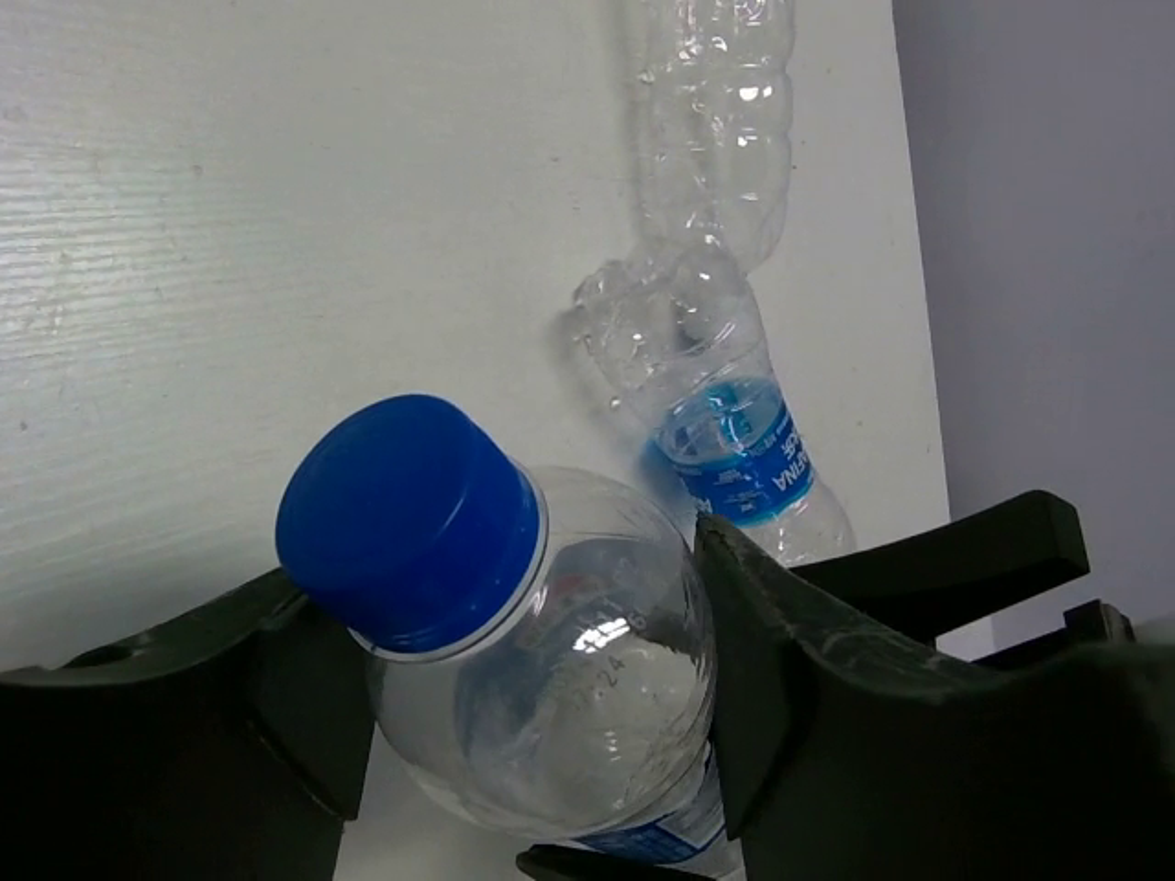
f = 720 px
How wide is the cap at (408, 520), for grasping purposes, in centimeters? Roughly 3.4 cm.
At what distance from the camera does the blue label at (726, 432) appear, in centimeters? Roughly 30.0 cm.
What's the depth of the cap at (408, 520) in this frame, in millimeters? Roughly 89 mm.
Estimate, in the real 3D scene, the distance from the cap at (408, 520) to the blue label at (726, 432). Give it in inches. Roughly 8.9 in.
